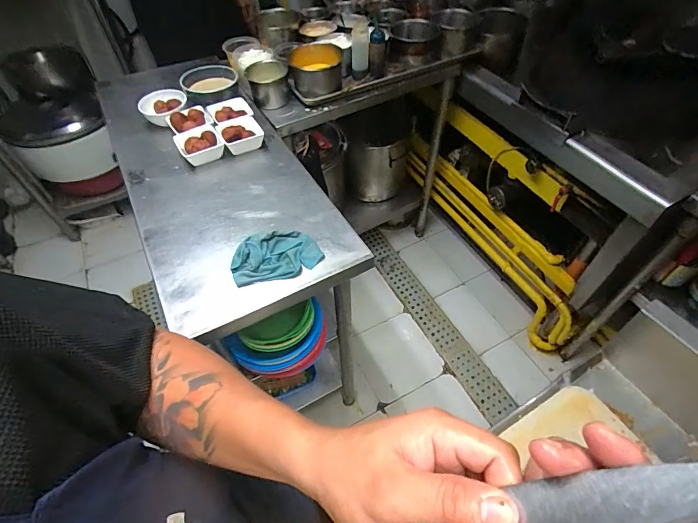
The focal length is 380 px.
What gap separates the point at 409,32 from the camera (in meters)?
1.191

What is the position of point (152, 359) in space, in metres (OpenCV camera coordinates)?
(-0.169, 0.084, 0.330)

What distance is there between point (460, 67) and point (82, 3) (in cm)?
170.5

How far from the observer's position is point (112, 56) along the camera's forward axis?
1.926 metres

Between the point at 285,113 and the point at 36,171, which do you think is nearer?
the point at 285,113

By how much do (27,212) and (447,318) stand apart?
7.435ft

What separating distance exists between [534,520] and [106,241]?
237.9cm

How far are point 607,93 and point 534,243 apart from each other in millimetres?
505

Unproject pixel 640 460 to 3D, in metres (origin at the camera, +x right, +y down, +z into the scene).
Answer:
(0.121, 0.083, 0.159)

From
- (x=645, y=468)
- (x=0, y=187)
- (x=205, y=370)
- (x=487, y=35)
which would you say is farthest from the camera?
(x=0, y=187)

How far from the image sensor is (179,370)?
326 millimetres

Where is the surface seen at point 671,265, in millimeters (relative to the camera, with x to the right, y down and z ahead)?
(856, 10, 1019)

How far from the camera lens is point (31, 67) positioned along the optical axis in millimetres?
1669

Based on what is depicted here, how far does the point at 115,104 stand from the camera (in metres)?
1.119

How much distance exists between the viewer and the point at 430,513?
7.26 inches

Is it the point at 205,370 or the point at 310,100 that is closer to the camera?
the point at 205,370

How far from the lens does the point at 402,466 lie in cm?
20.0

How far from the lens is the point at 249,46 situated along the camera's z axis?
1198 mm

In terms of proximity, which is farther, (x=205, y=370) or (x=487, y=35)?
(x=487, y=35)

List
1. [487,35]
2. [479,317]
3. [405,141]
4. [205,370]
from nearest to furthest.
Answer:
1. [205,370]
2. [487,35]
3. [405,141]
4. [479,317]

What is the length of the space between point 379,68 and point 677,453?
112.4 cm

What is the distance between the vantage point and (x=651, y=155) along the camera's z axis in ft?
3.374

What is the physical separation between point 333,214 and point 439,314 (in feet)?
3.368
